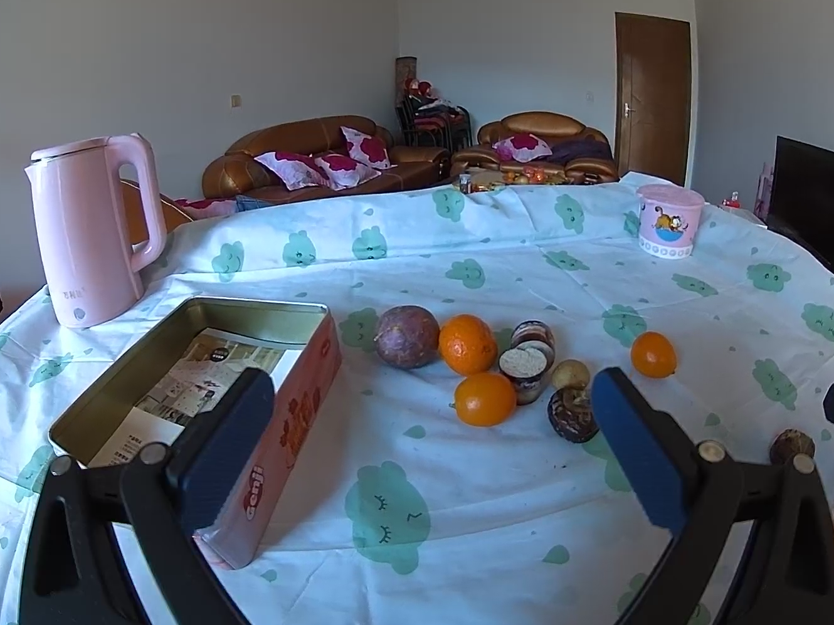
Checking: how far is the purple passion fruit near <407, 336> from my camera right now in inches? 10.6 in
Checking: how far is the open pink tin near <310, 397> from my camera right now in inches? 9.3 in
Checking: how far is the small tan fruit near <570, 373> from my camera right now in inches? 9.7 in
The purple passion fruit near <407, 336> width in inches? 1.8 in
